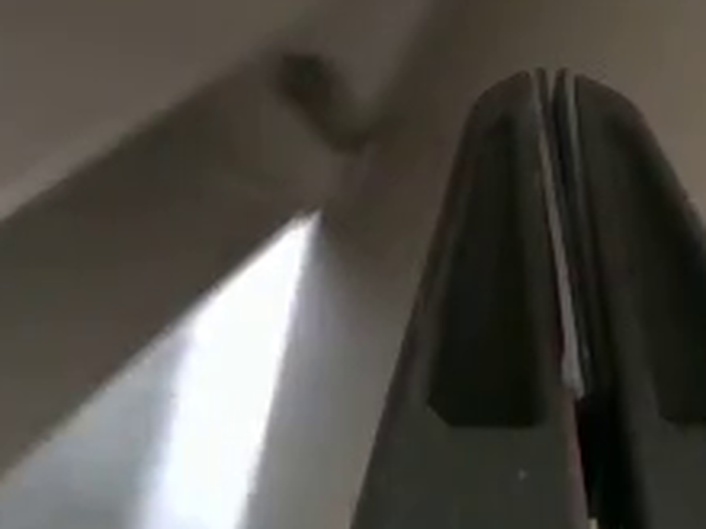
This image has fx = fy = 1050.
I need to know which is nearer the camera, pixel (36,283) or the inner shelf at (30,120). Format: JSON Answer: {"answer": "inner shelf at (30,120)"}
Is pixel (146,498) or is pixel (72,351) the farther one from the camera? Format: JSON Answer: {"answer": "pixel (146,498)"}
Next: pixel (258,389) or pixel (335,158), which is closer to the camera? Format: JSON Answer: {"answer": "pixel (335,158)"}
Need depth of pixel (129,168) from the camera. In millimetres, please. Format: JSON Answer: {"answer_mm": 663}
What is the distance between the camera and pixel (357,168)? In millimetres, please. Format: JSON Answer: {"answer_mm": 642}
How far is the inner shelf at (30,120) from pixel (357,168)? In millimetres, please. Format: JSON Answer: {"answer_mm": 318}
